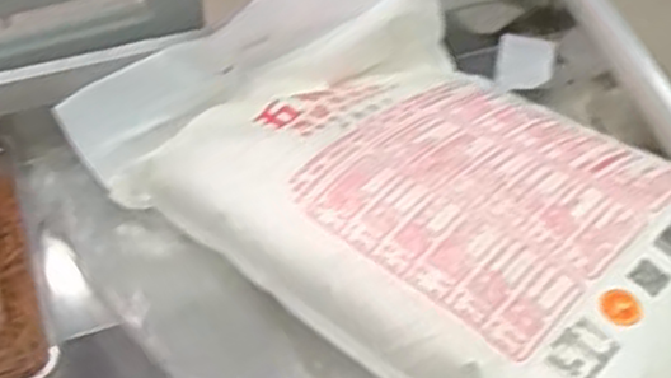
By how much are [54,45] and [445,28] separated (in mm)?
387

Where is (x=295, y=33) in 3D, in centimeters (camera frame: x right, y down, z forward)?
(-3.8, -14.8, 93.1)

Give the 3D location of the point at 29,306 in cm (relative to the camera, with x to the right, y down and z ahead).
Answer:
(-25.3, 9.7, 80.3)

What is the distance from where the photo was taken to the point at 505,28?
1.046m

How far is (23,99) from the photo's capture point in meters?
0.881

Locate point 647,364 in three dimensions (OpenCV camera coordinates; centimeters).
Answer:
(21.9, 12.3, 67.9)

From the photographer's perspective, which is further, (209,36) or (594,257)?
(209,36)

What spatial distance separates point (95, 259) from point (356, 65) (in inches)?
12.49

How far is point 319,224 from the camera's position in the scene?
0.769 meters

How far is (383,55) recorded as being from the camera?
0.966 meters

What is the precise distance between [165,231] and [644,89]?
1.723ft

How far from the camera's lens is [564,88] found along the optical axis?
104.7 cm

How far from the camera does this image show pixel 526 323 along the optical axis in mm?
695

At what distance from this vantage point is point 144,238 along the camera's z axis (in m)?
0.884

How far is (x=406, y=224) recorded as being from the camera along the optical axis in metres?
0.754

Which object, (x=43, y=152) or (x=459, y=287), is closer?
(x=459, y=287)

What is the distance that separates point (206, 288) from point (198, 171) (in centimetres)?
10.3

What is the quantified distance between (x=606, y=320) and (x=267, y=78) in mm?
410

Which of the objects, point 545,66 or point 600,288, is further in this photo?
point 545,66

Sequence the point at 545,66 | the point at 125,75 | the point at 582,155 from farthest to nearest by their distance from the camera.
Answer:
the point at 545,66, the point at 125,75, the point at 582,155

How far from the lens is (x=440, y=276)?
0.718 metres

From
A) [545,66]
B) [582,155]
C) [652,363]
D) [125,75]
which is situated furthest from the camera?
[545,66]

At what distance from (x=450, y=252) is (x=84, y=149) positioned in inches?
14.68
